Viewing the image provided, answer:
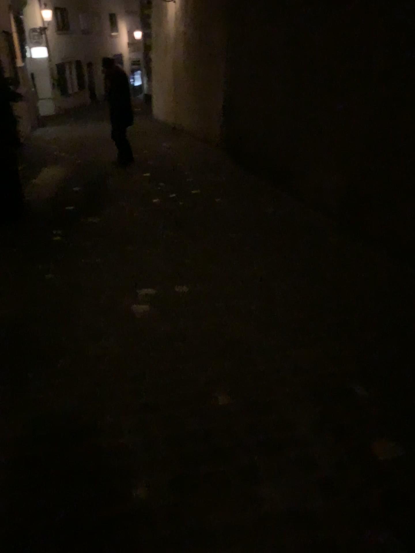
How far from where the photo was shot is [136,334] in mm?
2521

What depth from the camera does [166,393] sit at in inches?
80.7

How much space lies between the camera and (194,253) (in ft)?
12.0

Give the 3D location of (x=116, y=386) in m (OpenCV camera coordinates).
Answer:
(-0.41, 0.53, 2.09)

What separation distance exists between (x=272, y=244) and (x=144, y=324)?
1518 millimetres

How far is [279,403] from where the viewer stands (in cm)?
198

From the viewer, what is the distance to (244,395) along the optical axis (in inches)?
80.1

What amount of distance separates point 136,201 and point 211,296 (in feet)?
7.68

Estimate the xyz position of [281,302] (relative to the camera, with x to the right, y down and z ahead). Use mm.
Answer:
(456, 196, 2816)

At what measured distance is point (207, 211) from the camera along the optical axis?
468 cm

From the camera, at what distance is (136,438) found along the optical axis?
178 cm

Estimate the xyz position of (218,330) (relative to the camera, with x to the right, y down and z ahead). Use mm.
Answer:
(65, 334, 2553)

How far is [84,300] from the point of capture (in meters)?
2.92

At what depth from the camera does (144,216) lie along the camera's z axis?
14.8 feet
